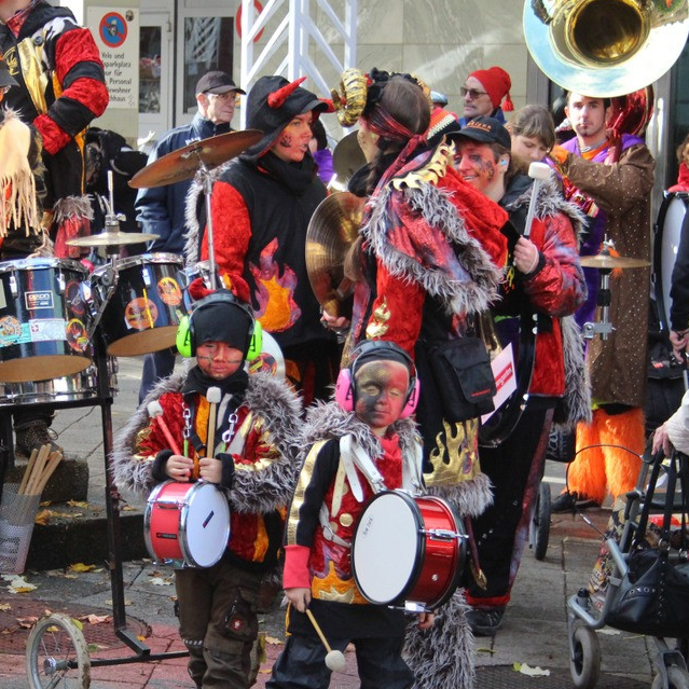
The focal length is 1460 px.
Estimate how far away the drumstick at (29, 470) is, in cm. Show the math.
Opposite edges: (34, 449), (31, 494)
True size ≈ 16.3 cm
Size in pixels = √((34 - 31)² + (494 - 449)²) = 45 px
Distance = focal length · true size / size in pixels = 1460 · 16.3 / 45 = 528.8 cm
